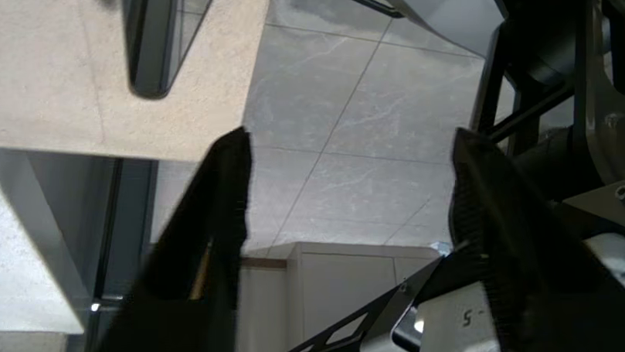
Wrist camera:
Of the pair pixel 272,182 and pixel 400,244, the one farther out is pixel 400,244.
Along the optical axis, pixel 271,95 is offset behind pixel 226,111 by 1.36 m.
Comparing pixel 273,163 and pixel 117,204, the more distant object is pixel 273,163.
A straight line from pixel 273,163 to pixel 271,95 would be 0.41 m long.
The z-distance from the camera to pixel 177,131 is 0.23 m.
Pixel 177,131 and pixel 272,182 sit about 1.84 m from each other.
